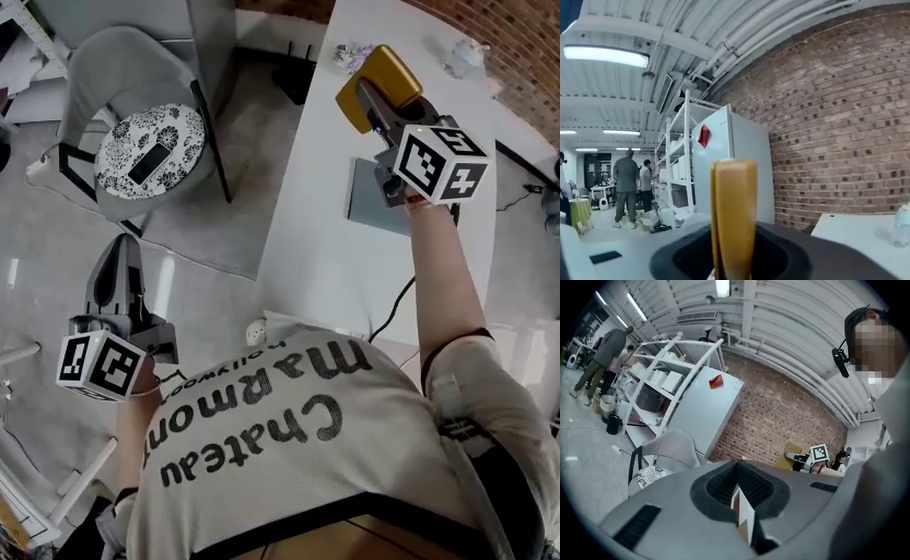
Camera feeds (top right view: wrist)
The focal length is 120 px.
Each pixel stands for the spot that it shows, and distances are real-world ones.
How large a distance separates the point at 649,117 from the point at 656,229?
310.5cm

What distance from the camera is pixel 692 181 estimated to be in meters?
1.023

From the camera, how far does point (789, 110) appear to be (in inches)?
42.80

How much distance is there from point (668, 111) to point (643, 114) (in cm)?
100.1

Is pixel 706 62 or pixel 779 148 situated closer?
pixel 779 148

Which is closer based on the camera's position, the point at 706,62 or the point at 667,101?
the point at 706,62

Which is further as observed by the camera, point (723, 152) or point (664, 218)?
point (664, 218)

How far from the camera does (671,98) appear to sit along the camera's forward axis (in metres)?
2.237

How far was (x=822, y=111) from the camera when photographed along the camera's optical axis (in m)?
0.864

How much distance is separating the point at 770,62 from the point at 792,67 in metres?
0.324

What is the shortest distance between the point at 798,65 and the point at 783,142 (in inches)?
32.41

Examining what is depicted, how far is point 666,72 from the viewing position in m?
1.917

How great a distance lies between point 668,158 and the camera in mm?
1762

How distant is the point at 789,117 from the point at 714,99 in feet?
4.835

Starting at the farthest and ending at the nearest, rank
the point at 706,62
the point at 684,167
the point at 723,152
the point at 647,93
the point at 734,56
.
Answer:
the point at 647,93 → the point at 706,62 → the point at 734,56 → the point at 684,167 → the point at 723,152

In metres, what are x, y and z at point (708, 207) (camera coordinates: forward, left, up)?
(0.782, 0.201, -0.503)

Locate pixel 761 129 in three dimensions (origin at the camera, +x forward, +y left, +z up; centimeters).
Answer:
(106.6, -24.3, 9.8)

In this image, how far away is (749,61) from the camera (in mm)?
1567

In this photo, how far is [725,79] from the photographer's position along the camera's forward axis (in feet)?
6.227

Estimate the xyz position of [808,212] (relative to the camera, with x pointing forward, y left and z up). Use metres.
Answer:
(0.781, -0.648, -0.605)

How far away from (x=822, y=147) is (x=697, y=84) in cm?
202.7

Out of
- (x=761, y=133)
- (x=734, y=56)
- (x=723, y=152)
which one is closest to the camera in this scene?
(x=723, y=152)

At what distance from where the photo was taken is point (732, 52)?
1.408 meters
